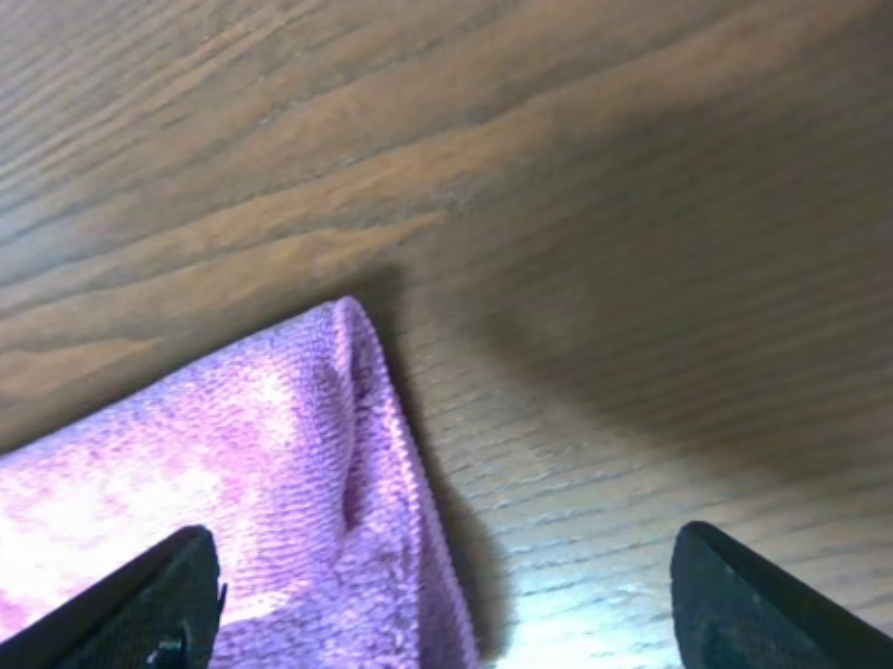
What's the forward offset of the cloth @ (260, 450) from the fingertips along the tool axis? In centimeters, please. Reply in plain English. Approximately 6.5 cm.
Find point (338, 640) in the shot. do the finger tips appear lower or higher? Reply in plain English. The finger tips are higher in the shot.
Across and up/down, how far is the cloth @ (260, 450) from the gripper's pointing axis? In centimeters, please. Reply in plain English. It's 4.7 cm to the left and 2.3 cm down in the gripper's frame.
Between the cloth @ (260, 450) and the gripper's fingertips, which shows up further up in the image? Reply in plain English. In the image, the cloth @ (260, 450) appears further up.
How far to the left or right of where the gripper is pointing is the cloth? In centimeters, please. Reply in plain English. 4.7 cm to the left, approximately.
